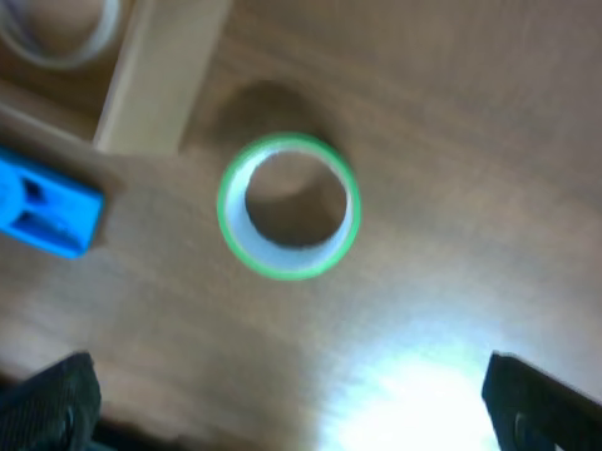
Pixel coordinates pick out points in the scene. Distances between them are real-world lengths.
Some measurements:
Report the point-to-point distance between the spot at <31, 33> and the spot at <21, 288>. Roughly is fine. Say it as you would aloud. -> Twenty-one centimetres.
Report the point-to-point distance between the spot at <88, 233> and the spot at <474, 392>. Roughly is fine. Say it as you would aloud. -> Thirty-three centimetres.
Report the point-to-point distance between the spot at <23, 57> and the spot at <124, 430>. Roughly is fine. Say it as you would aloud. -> Thirty-two centimetres.
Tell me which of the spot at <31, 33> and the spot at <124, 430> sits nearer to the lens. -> The spot at <31, 33>.
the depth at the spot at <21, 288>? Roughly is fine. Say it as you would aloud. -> Thirty-four centimetres.
